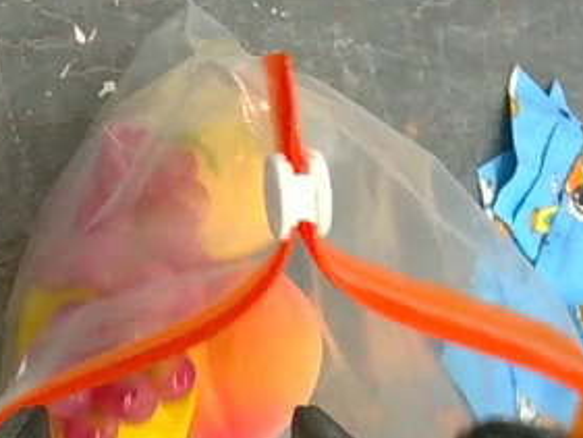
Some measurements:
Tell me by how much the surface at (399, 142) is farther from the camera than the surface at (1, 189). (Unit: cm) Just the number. 20.2
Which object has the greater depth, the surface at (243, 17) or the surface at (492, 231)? surface at (492, 231)
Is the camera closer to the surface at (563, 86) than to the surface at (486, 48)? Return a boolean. False
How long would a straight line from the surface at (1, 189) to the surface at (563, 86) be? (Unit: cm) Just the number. 51.0
